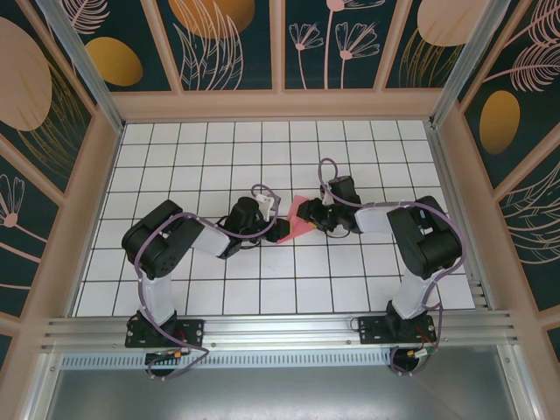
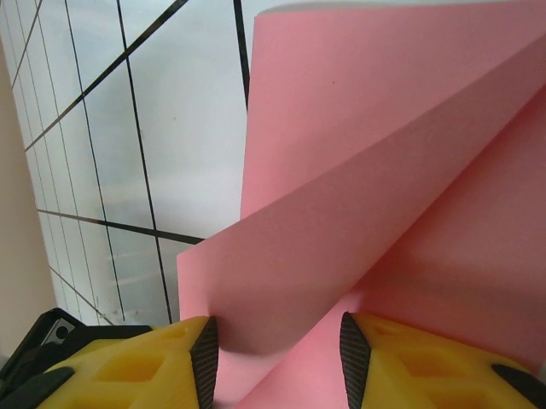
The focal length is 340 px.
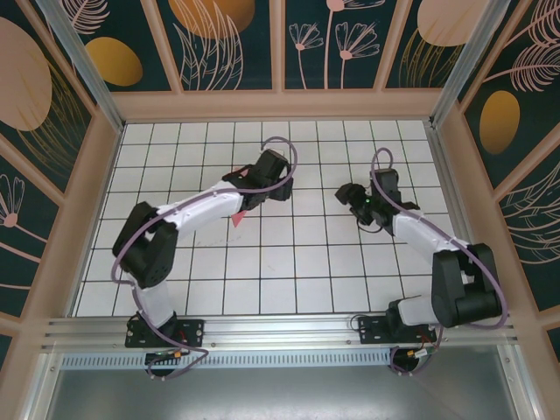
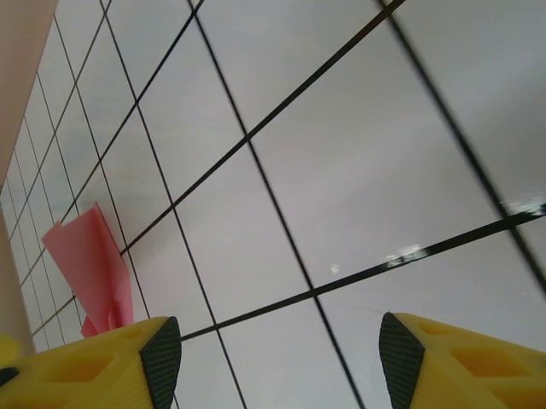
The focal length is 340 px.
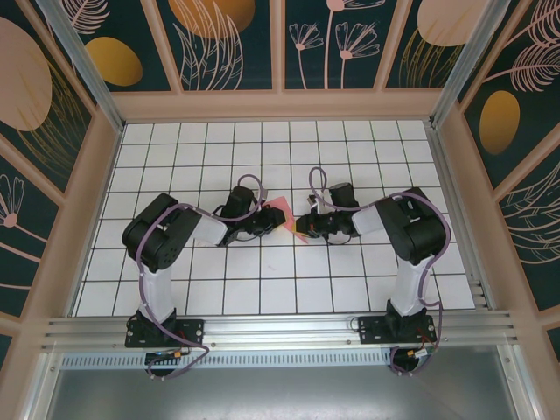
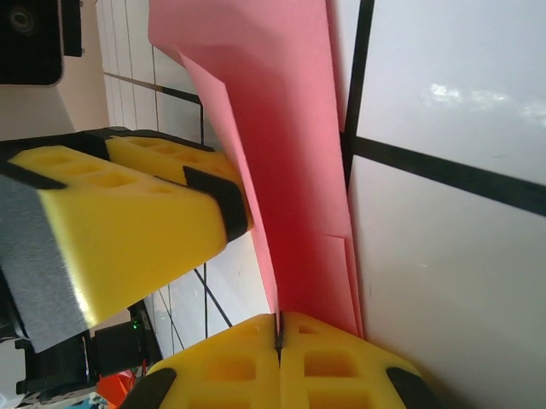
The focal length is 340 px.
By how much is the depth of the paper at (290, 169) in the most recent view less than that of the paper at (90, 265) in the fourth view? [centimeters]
25.8
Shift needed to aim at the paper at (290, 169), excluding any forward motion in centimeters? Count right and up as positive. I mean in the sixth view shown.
+0.3, +4.2
